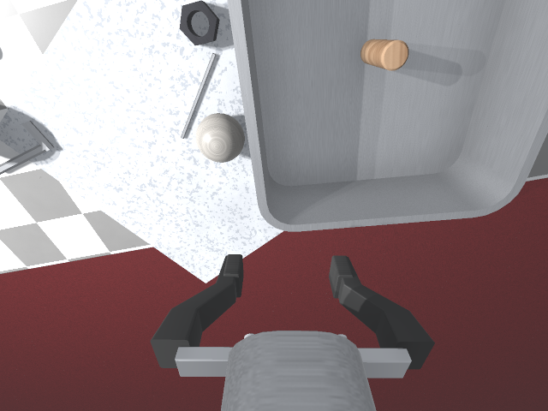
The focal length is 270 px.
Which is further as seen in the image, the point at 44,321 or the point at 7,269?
the point at 44,321

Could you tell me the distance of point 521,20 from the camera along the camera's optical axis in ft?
0.635

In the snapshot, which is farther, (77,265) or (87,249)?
(77,265)

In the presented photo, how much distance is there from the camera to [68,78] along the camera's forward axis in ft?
0.767

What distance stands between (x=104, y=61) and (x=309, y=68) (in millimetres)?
172

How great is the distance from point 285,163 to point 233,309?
1.770 metres

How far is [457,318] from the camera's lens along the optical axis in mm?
1924

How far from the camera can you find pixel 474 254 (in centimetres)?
159.7

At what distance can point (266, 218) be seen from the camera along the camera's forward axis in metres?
0.226

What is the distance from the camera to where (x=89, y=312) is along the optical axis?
6.089 feet

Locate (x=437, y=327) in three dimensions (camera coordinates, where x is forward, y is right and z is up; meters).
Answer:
(1.976, 1.201, -0.894)

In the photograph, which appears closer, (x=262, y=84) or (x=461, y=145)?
(x=262, y=84)

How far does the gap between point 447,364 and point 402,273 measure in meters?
1.251

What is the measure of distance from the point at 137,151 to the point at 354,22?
227 mm

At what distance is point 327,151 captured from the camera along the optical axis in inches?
10.56

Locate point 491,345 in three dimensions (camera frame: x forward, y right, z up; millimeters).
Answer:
(2107, 1701, -1093)

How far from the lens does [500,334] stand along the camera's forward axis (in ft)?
6.655
